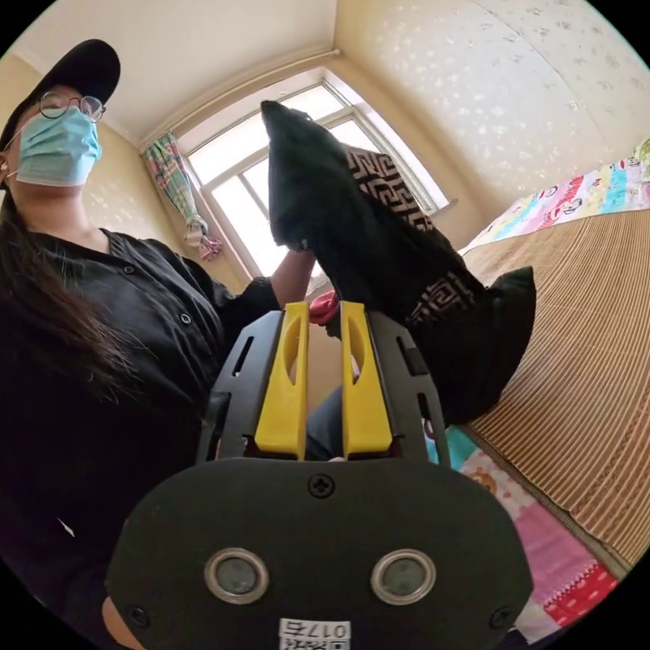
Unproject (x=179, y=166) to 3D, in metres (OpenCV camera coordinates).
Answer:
(-1.252, -1.351, 1.407)

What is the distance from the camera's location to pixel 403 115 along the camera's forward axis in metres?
1.43

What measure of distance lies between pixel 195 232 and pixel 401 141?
1889 millimetres

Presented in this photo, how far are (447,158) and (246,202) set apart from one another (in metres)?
1.85

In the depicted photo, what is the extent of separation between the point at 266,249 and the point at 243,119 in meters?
1.43

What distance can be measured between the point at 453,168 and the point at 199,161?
7.765ft

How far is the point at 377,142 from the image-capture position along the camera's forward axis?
1.68m

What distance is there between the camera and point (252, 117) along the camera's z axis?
158.8 centimetres

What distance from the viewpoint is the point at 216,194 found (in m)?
1.70

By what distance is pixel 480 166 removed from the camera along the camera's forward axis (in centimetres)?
128.5

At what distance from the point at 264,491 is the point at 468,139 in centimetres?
217.0

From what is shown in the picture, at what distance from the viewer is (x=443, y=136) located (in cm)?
135.2

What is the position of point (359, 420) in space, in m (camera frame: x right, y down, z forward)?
(0.011, 0.030, 0.067)

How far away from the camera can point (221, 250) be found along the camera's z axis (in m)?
1.66

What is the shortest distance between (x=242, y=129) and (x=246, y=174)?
0.54 m

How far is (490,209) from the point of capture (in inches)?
58.71

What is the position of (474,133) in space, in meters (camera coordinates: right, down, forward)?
(1.145, -1.399, 1.091)

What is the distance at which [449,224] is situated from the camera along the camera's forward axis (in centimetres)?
161.0
